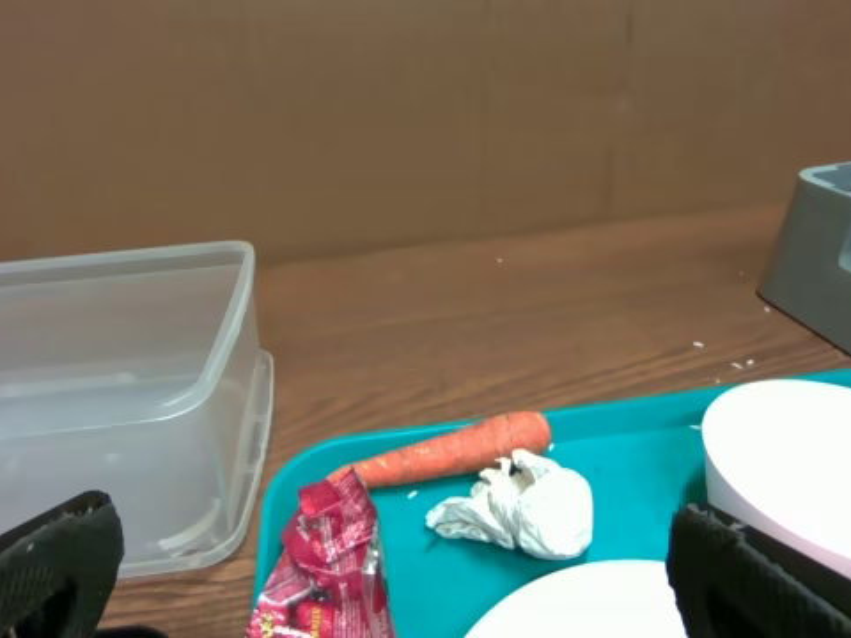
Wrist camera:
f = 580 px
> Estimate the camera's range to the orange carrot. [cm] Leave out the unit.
31.6
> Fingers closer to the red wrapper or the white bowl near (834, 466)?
red wrapper
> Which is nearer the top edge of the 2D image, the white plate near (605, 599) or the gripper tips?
the gripper tips
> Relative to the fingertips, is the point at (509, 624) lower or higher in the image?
lower
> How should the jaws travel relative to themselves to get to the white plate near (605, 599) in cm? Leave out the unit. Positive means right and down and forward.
(8.9, 14.1, 9.5)
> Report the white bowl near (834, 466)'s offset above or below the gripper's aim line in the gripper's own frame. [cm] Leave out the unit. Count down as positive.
10.1
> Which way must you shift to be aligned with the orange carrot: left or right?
right
